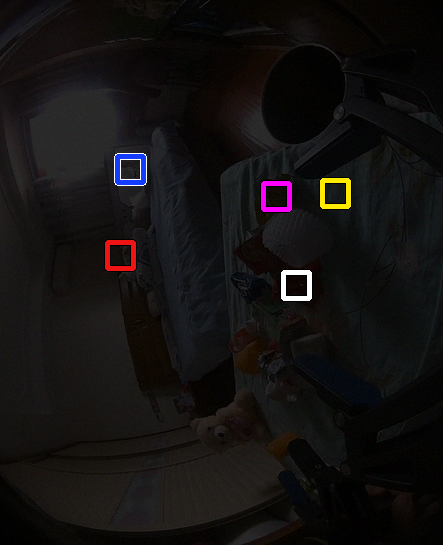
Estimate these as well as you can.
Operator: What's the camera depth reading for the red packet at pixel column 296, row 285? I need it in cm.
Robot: It's 26.0 centimetres away.
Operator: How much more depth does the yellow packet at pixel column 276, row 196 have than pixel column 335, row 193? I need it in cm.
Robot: I'd say 4.9 centimetres.
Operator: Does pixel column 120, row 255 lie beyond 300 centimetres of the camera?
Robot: nope
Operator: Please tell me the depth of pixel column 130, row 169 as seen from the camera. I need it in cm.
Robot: Depth: 157.4 centimetres.
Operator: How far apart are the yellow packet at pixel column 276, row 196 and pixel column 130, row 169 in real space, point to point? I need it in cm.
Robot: ~183.4 centimetres
